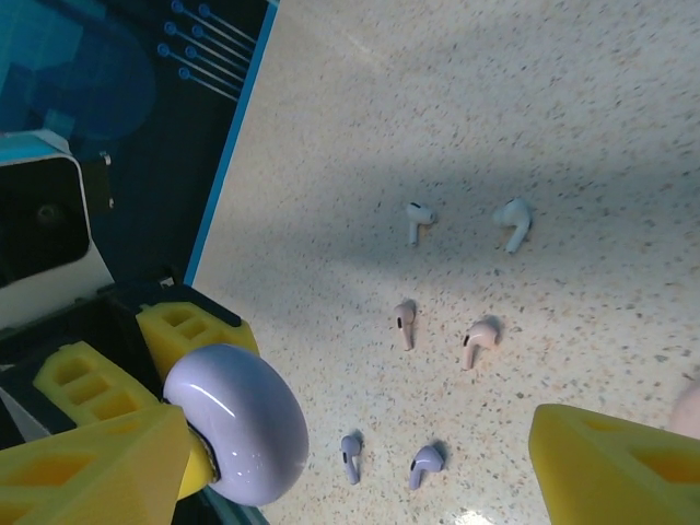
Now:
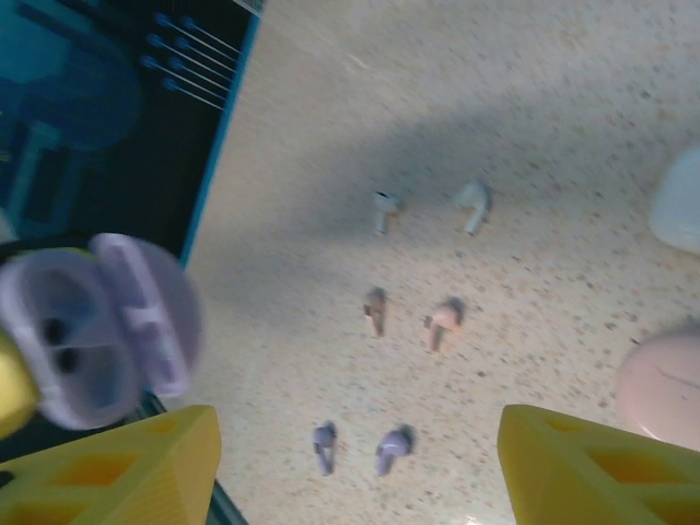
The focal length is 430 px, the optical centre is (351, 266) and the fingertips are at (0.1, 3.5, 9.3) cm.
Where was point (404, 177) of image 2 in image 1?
[437, 188]
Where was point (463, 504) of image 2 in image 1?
[500, 523]
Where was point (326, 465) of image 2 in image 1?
[354, 474]
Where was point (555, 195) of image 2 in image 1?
[602, 220]
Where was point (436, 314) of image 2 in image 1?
[473, 331]
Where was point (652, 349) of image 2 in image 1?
out of view
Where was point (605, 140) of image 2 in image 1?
[658, 167]
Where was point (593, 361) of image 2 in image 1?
[641, 392]
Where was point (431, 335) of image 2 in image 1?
[466, 352]
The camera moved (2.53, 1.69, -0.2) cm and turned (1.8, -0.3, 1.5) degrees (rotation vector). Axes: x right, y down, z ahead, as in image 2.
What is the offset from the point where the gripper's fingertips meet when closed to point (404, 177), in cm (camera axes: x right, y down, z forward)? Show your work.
Same point in image 1: (437, 188)
Lens distortion: small
Corrected for the turn = (437, 188) rotated by (-1.8, 0.3, -1.5) degrees = (437, 200)
Parallax in x = 437 - 404 = 33 px
Pixels from centre = 437 - 351 = 86 px
Depth = (focal length * move right - pixels from centre * move ahead) / parallax = (430 * 2.53 - 86 * (-0.2)) / 33 = (1087.9 - (-17.2)) / 33 = 1105.1 / 33 = 33.5 cm
Right of the camera = (x - centre x) * depth / focal length = (404 - 351) * 33.5 / 430 = 4.1 cm
Down from the camera = (y - centre y) * depth / focal length = (177 - 266) * 33.5 / 430 = -6.9 cm
Offset = (right, down, depth) - fingertips = (4.1, -6.9, 33.5) - (0.1, 3.5, 9.3) = (4.0, -10.4, 24.2) cm
Between the fingers? no
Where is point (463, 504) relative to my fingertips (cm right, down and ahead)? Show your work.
Same point in image 1: (500, 523)
Lens distortion: small
Corrected for the turn = (500, 523) rotated by (-1.8, 0.3, -1.5) degrees = (512, 538)
Parallax in x = 512 - 463 = 49 px
Pixels from centre = 512 - 351 = 161 px
Depth = (focal length * move right - pixels from centre * move ahead) / parallax = (430 * 2.53 - 161 * (-0.2)) / 49 = (1087.9 - (-32.2)) / 49 = 1120.1 / 49 = 22.9 cm
Right of the camera = (x - centre x) * depth / focal length = (463 - 351) * 22.9 / 430 = 6.0 cm
Down from the camera = (y - centre y) * depth / focal length = (504 - 266) * 22.9 / 430 = 12.7 cm
Offset = (right, down, depth) - fingertips = (6.0, 12.7, 22.9) - (0.1, 3.5, 9.3) = (5.9, 9.2, 13.6) cm
Between the fingers? no
